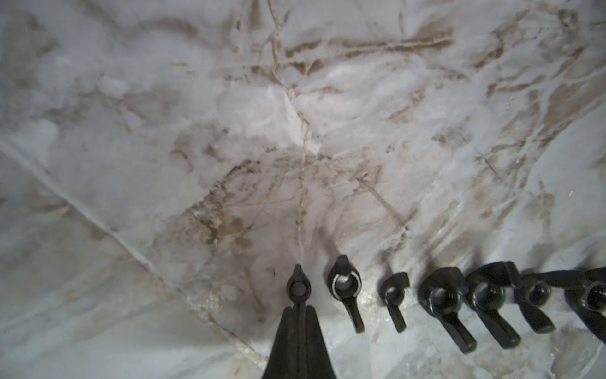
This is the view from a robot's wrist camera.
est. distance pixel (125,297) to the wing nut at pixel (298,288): 8 cm.
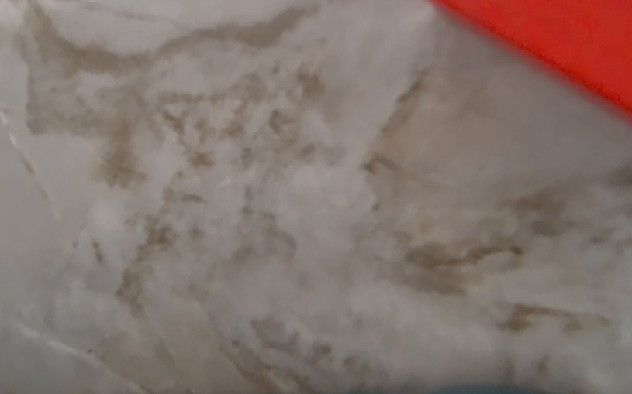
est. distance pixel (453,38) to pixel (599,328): 5 cm.
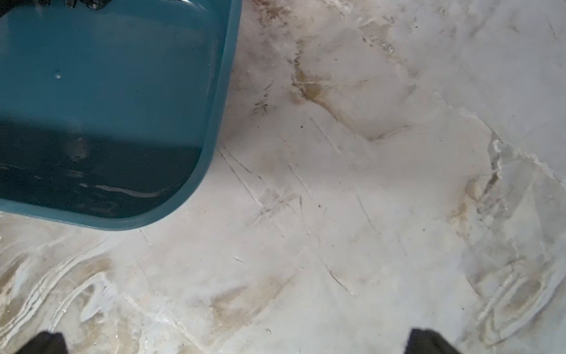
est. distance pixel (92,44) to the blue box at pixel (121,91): 4 cm.
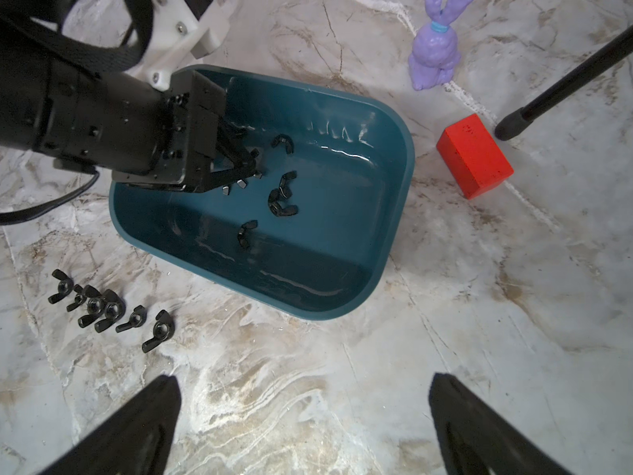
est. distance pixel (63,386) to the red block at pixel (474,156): 45 cm.
